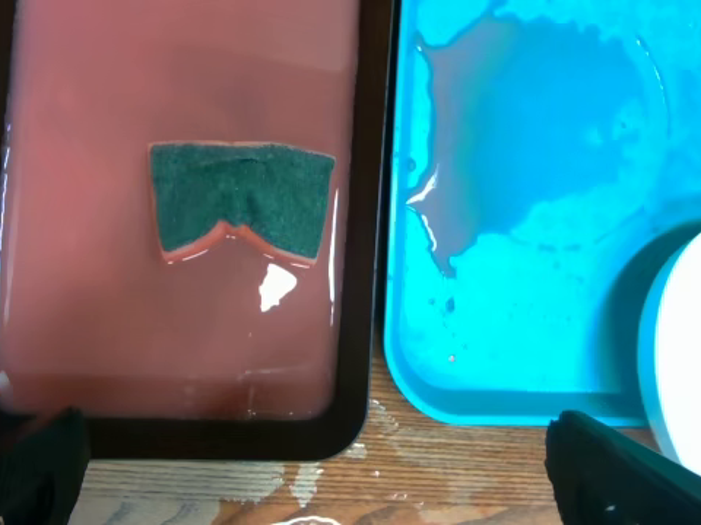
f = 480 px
Robot self-check: advance 25 cm in gripper direction; still short of the sponge? Reply YES or NO.
NO
how much do we translate the arm in the plane normal to the approach direction to target the sponge
(Unit: centimetres) No need to be exact.
Left 4 cm / up 0 cm
